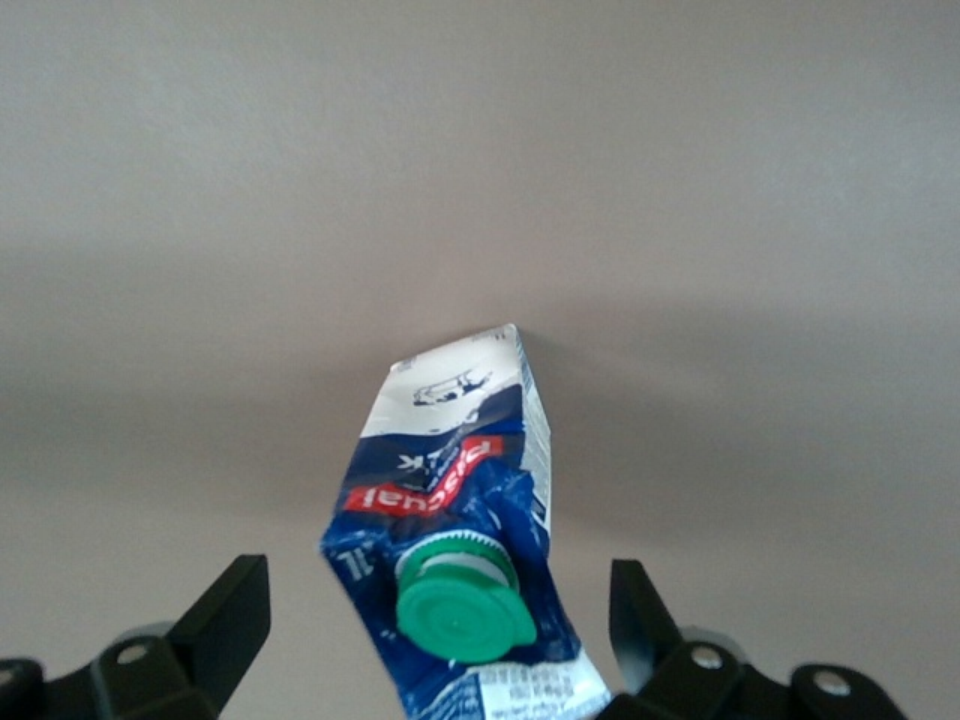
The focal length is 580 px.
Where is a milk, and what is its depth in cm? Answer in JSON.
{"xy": [458, 450], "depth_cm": 18.2}
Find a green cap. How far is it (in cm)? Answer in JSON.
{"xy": [458, 609], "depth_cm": 13.8}
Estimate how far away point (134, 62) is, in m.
0.289
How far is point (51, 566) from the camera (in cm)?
36.5
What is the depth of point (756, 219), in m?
0.308
